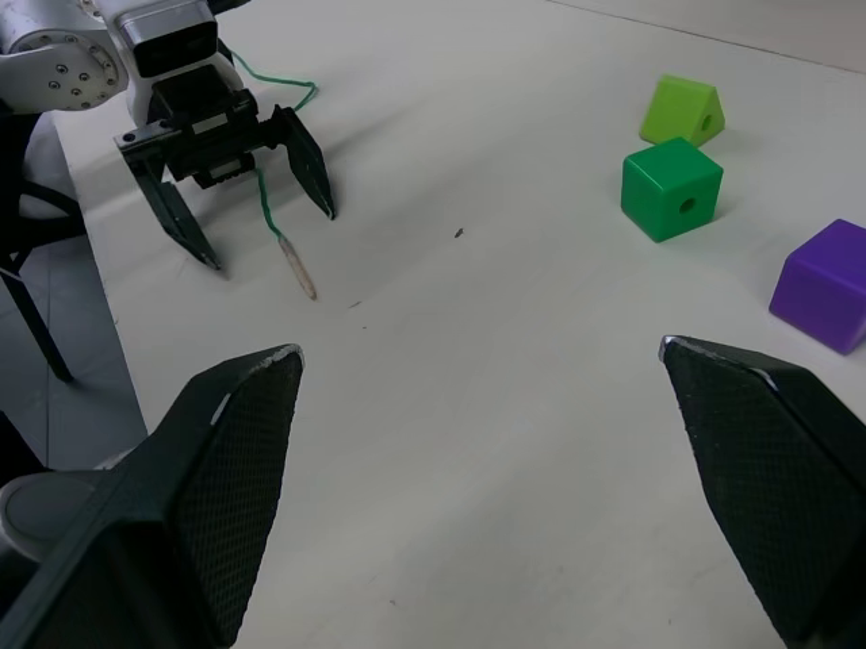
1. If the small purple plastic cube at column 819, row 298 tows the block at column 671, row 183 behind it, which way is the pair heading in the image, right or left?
right
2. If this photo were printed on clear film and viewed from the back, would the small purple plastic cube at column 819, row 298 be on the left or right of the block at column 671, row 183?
left
